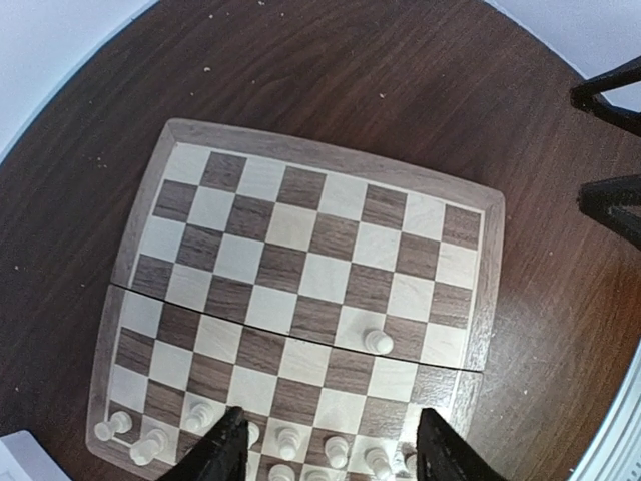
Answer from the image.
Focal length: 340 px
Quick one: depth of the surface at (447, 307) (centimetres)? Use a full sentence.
Seen from the camera, the surface at (447, 307) lies at a depth of 22.8 cm.

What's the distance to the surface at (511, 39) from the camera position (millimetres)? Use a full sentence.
The range from the camera to the surface at (511, 39) is 320 mm.

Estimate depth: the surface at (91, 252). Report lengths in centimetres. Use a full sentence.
The estimated depth of the surface at (91, 252) from the camera is 24.7 cm.

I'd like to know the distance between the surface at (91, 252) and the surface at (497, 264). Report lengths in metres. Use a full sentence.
The surface at (497, 264) lies at a distance from the surface at (91, 252) of about 0.339 m.

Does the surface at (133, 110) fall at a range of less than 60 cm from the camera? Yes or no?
Yes

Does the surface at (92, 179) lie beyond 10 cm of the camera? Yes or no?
Yes

